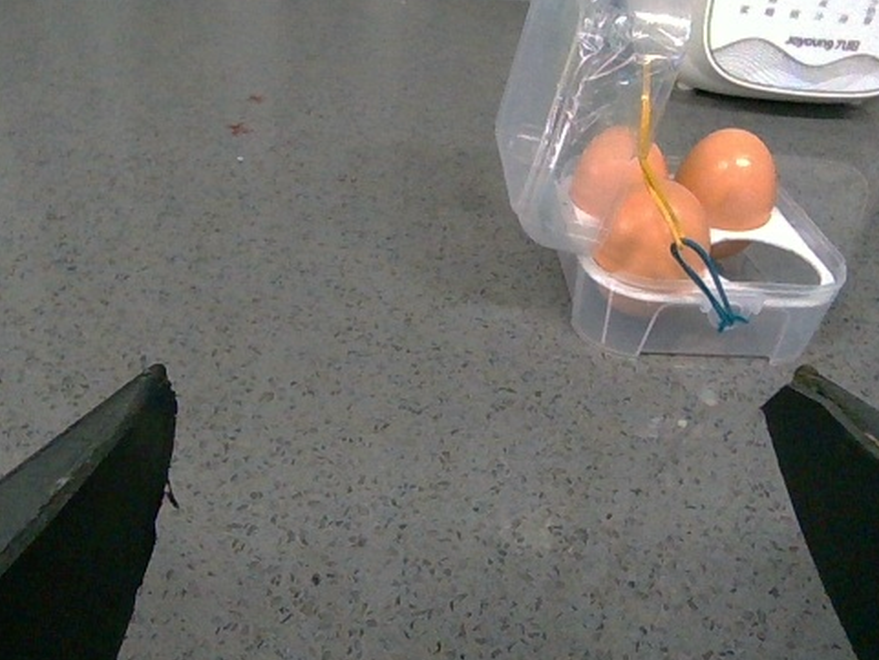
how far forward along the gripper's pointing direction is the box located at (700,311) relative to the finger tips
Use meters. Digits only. 0.132
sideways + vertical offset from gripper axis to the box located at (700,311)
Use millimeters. 95 right / 81 down
